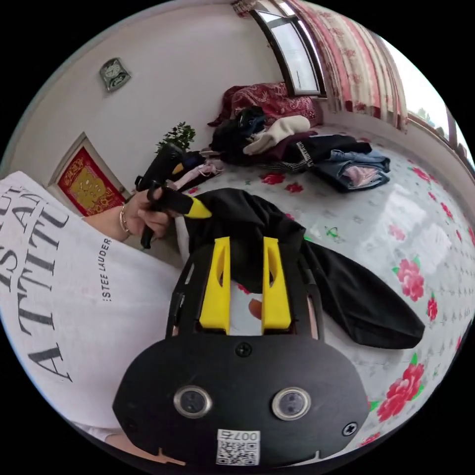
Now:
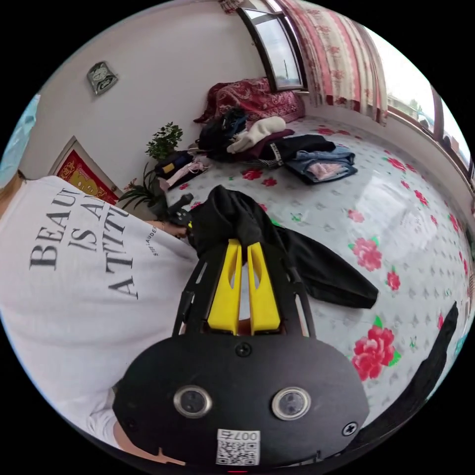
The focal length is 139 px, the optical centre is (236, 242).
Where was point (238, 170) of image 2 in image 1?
[256, 174]
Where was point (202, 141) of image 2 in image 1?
[216, 142]
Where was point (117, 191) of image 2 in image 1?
[124, 193]
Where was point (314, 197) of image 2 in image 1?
[349, 207]
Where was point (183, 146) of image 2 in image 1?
[196, 148]
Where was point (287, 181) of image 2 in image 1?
[315, 188]
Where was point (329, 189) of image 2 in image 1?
[365, 199]
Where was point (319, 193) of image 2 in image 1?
[354, 203]
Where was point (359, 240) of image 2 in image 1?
[403, 262]
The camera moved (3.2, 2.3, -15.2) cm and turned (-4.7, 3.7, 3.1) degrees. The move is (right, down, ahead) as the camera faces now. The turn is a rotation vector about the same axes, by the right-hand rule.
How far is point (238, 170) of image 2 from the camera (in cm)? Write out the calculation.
In image 1: (256, 174)
Lens distortion: too large to triangulate
Depth ≈ 91.6 cm
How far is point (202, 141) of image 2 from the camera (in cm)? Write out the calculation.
In image 1: (216, 142)
Lens distortion: too large to triangulate
Depth ≈ 91.4 cm
